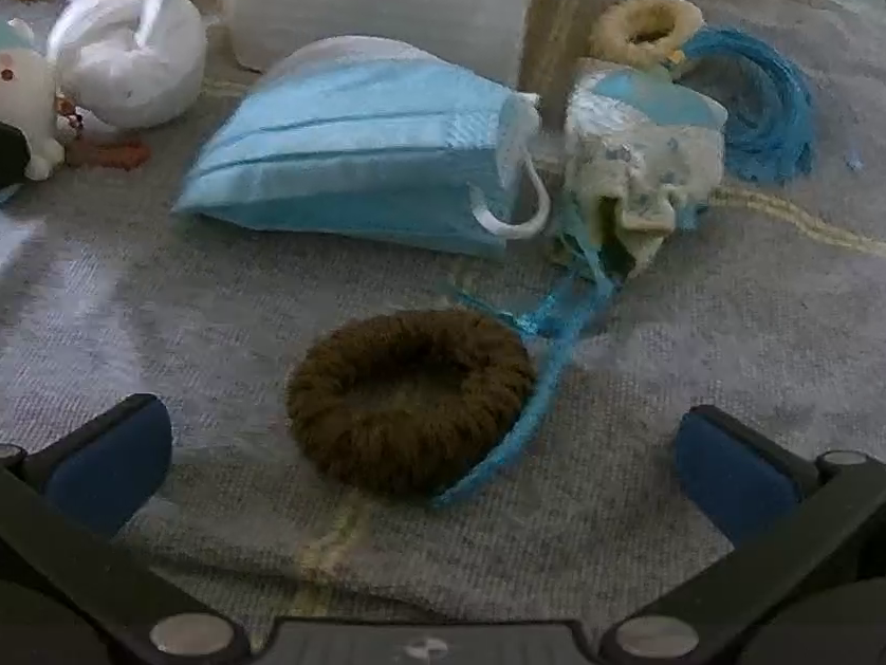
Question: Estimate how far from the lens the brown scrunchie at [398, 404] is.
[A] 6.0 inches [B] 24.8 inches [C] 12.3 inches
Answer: A

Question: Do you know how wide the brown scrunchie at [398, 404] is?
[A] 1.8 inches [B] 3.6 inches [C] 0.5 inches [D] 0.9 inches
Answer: A

